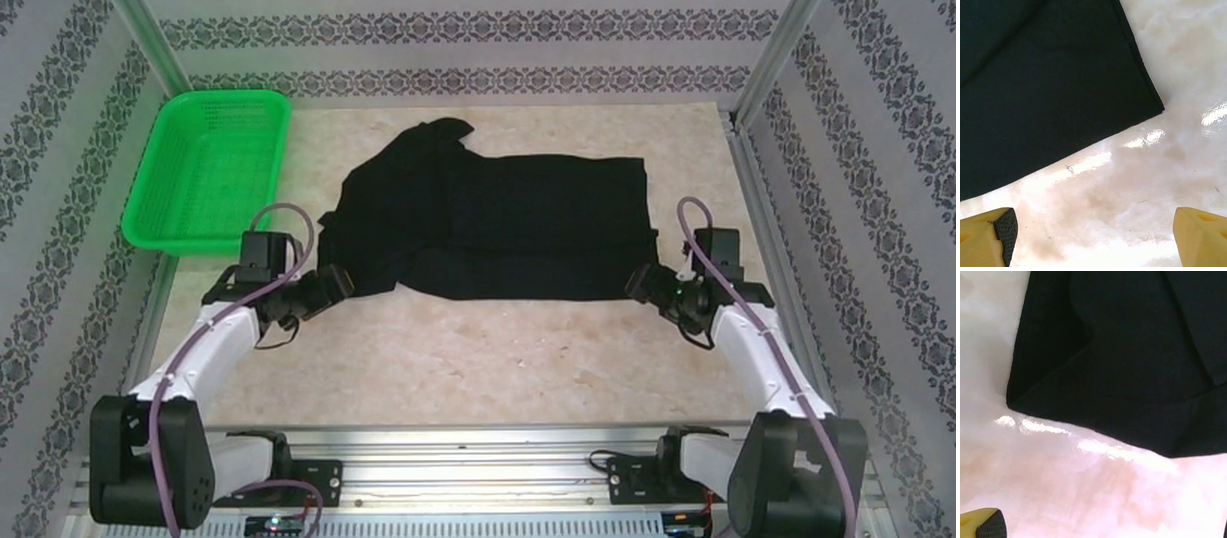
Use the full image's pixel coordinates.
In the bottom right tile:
For the tool tip to get to the black fabric at (1191, 341), move it 4.7 cm right, 3.6 cm up and 11.1 cm forward.
